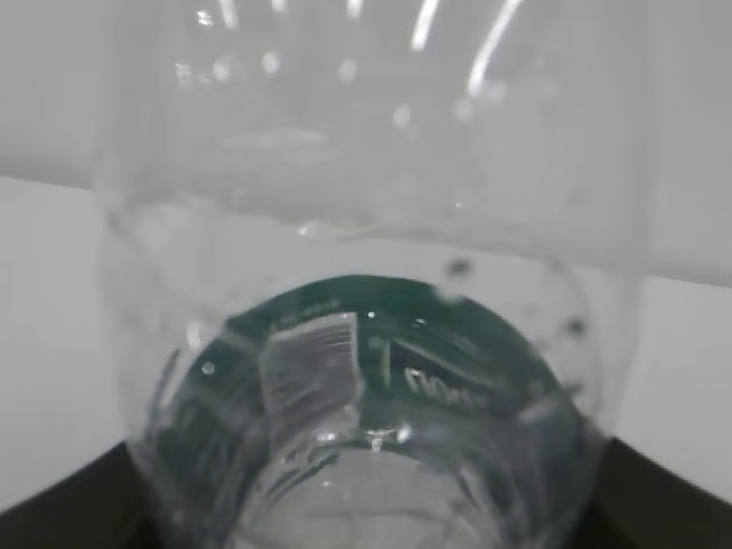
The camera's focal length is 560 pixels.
Measure how far pixel [705, 103] and pixel [200, 188] are from each other.
a: 5 inches b: 12 inches c: 4 inches d: 8 inches

b: 12 inches

Along the viewing direction, how far away is pixel [121, 360]?
a: 9 inches b: 2 inches c: 3 inches d: 5 inches

a: 9 inches

What's the distance to pixel [705, 103] from the camera position?
a: 6 inches b: 12 inches

b: 12 inches

distance from camera to pixel [200, 188]?
a: 22 inches b: 14 inches c: 33 inches d: 49 inches

b: 14 inches

Distance, pixel [264, 255] to pixel [169, 133]?
a: 4 inches b: 2 inches

a: 4 inches

